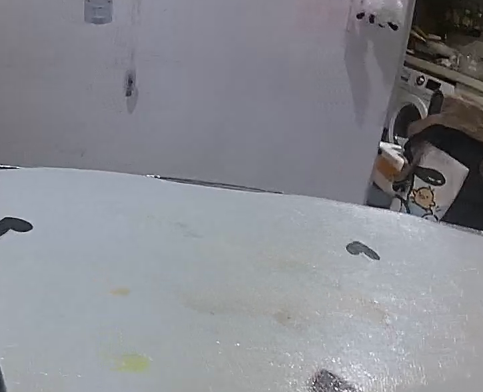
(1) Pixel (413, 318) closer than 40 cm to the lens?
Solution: Yes
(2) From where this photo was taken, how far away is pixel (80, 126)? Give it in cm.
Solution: That's 102.2 cm.
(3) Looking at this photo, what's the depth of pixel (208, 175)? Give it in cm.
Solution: Approximately 111.5 cm.
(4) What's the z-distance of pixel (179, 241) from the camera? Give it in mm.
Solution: Roughly 325 mm from the viewpoint.
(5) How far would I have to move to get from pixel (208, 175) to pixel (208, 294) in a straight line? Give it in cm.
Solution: Just about 84.9 cm.
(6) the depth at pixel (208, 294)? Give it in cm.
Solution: Approximately 27.5 cm.
